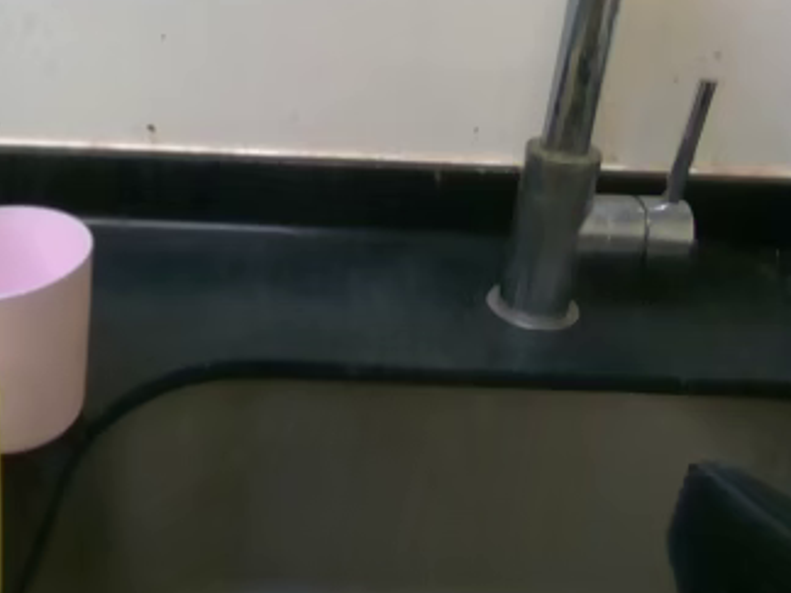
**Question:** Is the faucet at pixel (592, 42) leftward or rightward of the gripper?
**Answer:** right

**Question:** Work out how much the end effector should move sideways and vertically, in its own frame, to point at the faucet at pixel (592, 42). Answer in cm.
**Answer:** right 13.0 cm and down 2.8 cm

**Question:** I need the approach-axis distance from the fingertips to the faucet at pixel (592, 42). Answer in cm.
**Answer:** 28.7 cm

